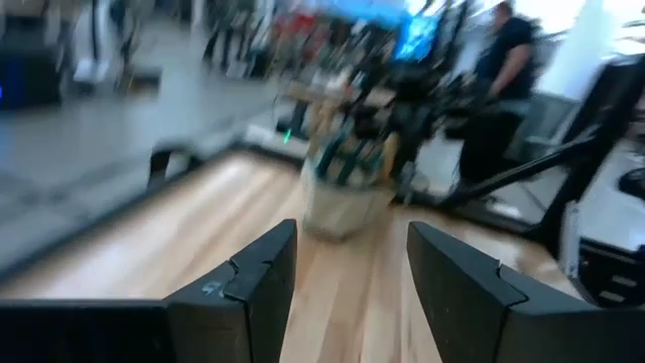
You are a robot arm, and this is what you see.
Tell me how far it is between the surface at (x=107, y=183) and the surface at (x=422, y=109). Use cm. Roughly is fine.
About 217 centimeters.
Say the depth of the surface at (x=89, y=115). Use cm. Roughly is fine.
About 294 centimeters.
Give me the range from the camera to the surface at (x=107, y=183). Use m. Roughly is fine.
About 2.05 meters.
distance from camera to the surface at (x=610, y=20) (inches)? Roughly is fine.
About 132 inches.
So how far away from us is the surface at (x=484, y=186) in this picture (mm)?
About 701 millimeters.
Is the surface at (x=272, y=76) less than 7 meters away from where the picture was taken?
Yes.
